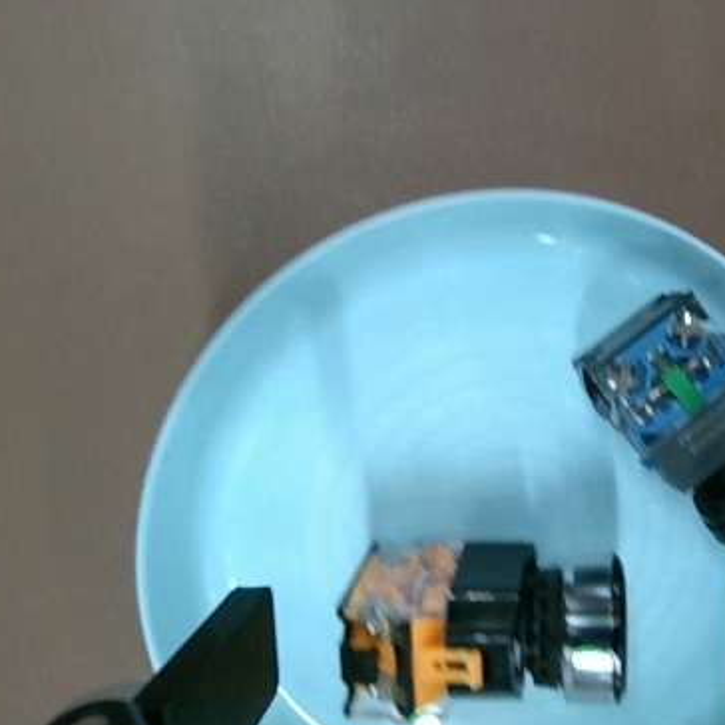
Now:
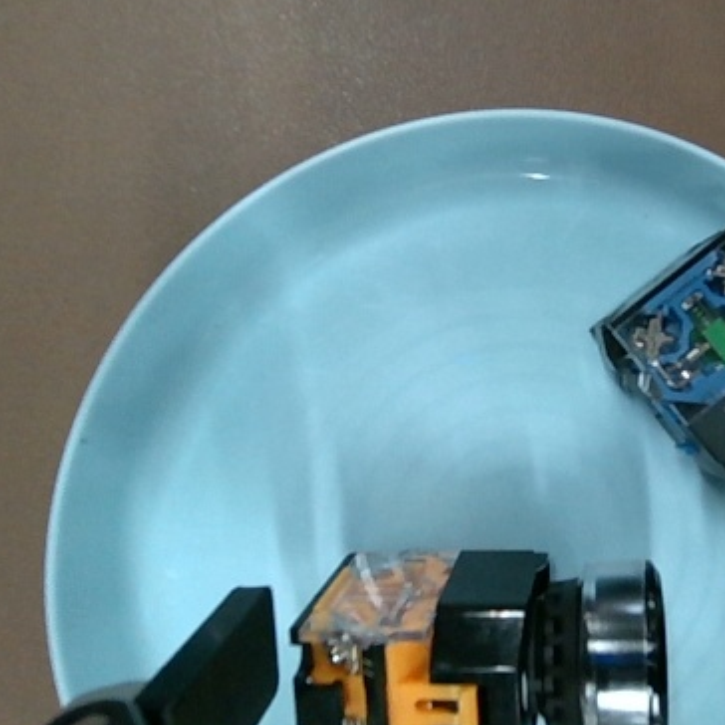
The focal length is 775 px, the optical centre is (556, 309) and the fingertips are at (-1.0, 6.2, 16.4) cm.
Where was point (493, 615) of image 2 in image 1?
[494, 597]
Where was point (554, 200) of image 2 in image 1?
[544, 256]
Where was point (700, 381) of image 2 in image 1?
[659, 417]
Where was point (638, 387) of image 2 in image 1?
[610, 418]
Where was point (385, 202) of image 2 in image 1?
[405, 259]
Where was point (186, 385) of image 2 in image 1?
[242, 407]
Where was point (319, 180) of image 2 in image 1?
[353, 245]
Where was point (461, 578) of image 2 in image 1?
[467, 566]
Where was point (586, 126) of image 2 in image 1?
[571, 204]
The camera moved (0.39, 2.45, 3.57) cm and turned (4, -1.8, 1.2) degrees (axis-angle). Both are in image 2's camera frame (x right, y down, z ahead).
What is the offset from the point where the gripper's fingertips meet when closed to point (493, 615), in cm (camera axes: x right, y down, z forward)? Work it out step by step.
Same point in image 1: (494, 597)
Lens distortion: small
Corrected for the turn = (494, 597) rotated by (-4, 1.8, -1.2) degrees = (524, 661)
Disparity in y = 661 - 615 = 46 px
Pixels from centre = 661 - 309 = 352 px
Depth = (focal length × move down - pixels from centre × move ahead) / disparity = (775 × 2.45 - 352 × 3.57) / 46 = (1898.75 - 1256.64) / 46 = 642.11 / 46 = 14.0 cm
Right of the camera = (x - centre x) × depth / focal length = (493 - 556) × 14.0 / 775 = -1.1 cm
Down from the camera = (y - centre y) × depth / focal length = (615 - 309) × 14.0 / 775 = 5.5 cm
Offset = (right, down, depth) - fingertips = (-1.1, 5.5, 14.0) - (-1.0, 6.2, 16.4) = (-0.1, -0.7, -2.4) cm
Would closing now pinch that exact spot? yes
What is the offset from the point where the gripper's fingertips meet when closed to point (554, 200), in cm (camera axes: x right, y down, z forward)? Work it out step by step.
Same point in image 1: (544, 256)
Lens distortion: small
Corrected for the turn = (544, 256) rotated by (-4, 1.8, -1.2) degrees = (568, 310)
Disparity in y = 310 - 200 = 110 px
Pixels from centre = 310 - 309 = 1 px
Depth = (focal length × move down - pixels from centre × move ahead) / disparity = (775 × 2.45 - 1 × 3.57) / 110 = (1898.75 - 3.57) / 110 = 1895.18 / 110 = 17.2 cm
Right of the camera = (x - centre x) × depth / focal length = (554 - 556) × 17.2 / 775 = 0.0 cm
Down from the camera = (y - centre y) × depth / focal length = (200 - 309) × 17.2 / 775 = -2.4 cm
Offset = (right, down, depth) - fingertips = (0.0, -2.4, 17.2) - (-1.0, 6.2, 16.4) = (1.0, -8.6, 0.8) cm
Would closing now pinch that exact spot? no
